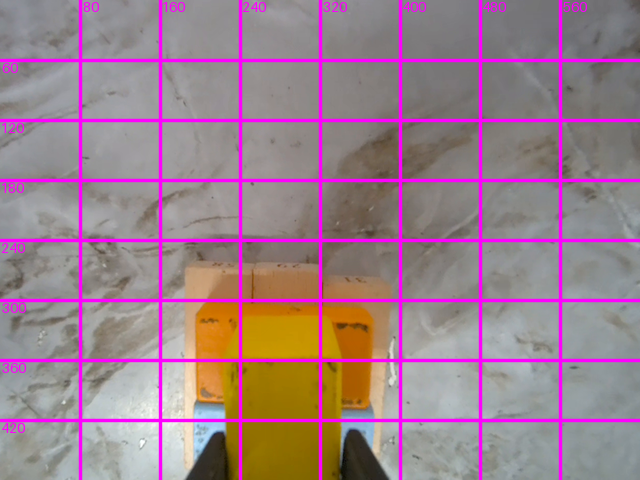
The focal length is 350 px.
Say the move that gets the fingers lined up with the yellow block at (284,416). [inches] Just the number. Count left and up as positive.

[0.0, 0.7]

